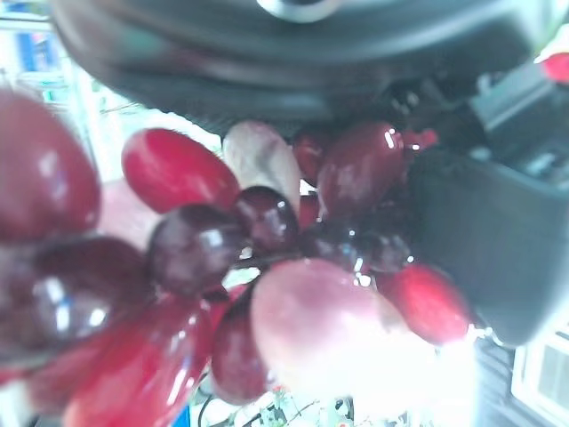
How much distance lies between the point at (354, 344) and the point at (190, 213), point to point (centimetres)?
=> 4.9 cm
How distant is the point at (223, 370) from the point at (504, 302) (centimetres)?
=> 7.0 cm
Estimate the distance between the camera and the point at (190, 213). (in centimetres)
=> 6.3 cm
Report the depth value at the point at (126, 32). (in centimetres)
=> 4.4 cm
Say whether the point at (245, 179) is located less than 19 cm from the camera that shot this.
=> yep
Need depth of the point at (354, 344) from the camera. (in centimetres)
=> 6.2 cm
